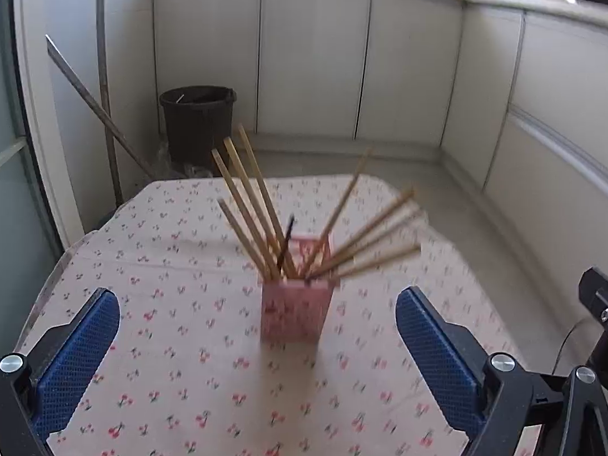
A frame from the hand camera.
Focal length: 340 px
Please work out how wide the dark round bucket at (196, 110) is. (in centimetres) Looks like 22.0 cm.
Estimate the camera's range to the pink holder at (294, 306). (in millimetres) Around 328 mm.
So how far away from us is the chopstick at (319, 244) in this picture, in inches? 13.8 in, roughly.
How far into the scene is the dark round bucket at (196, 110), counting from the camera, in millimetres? 1019 mm, roughly.
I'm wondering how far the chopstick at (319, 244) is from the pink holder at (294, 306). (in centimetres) About 6.9 cm.
